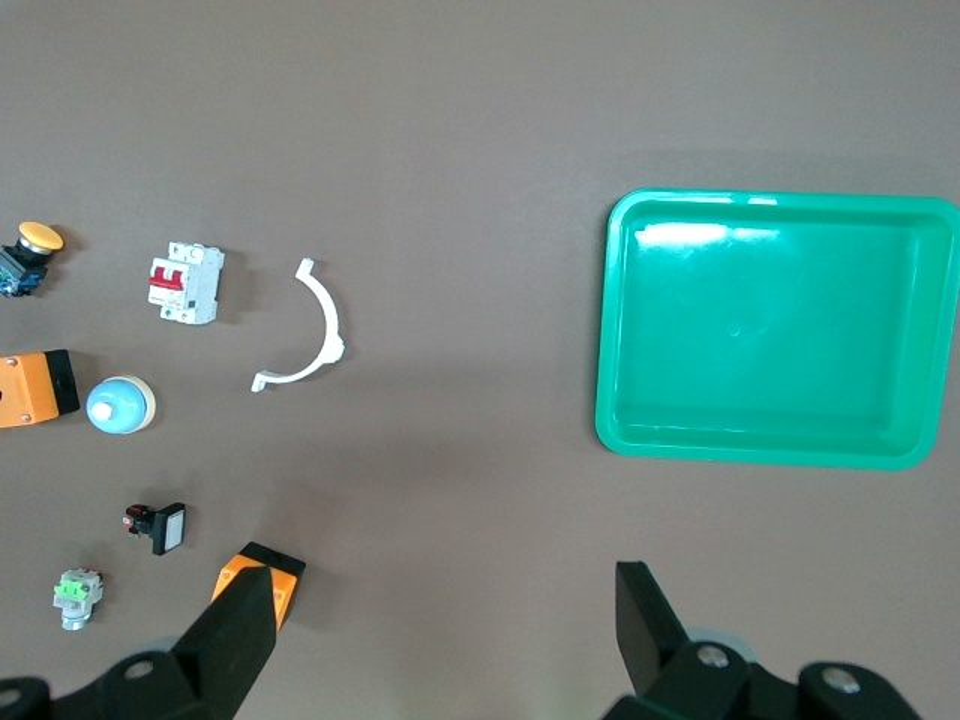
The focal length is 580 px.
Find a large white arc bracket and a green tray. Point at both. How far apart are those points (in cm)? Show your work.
Large white arc bracket: pixel (332, 351), depth ≈ 60.3 cm
Green tray: pixel (777, 323), depth ≈ 58.4 cm
Offset in the image plane ≈ 45.5 cm
Depth offset = 60.3 - 58.4 = 1.9 cm
Total distance = sqrt(offset in the image plane^2 + depth offset^2) = sqrt(45.5^2 + 1.9^2) = 45.5 cm
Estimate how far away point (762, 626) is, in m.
0.630
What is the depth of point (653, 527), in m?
0.623
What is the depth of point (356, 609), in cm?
66.2
